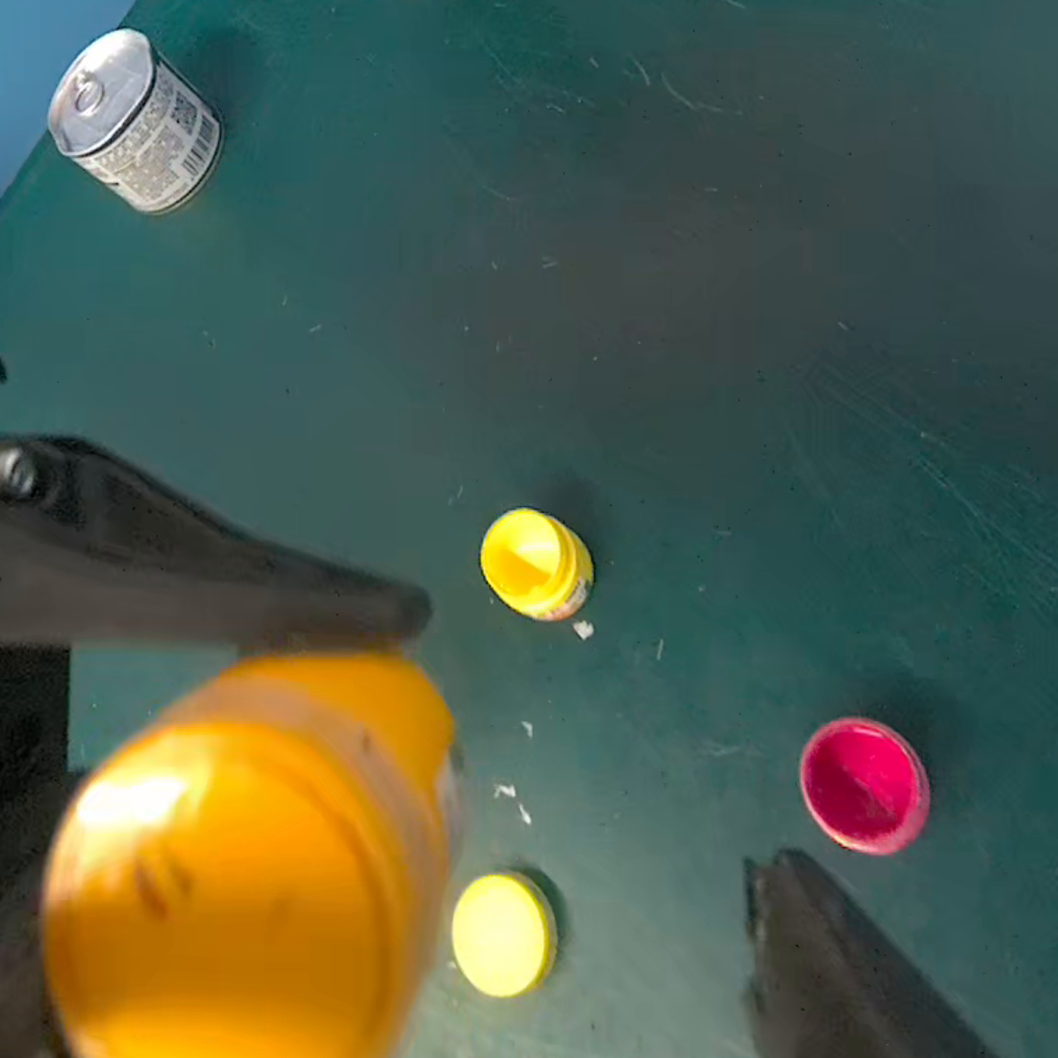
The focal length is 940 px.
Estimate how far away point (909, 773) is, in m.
0.271
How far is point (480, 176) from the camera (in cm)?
44.9
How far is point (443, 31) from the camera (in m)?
0.496
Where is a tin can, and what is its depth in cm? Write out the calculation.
Position in the image: (133, 123)
Edges: (73, 64), (197, 188)
Apparent size = sqrt((197 - 73)^2 + (188 - 64)^2) = 175 px
Real size: about 9.5 cm
Depth = focal length * real size / apparent size = 940 * 9.5 / 175 = 51.0 cm
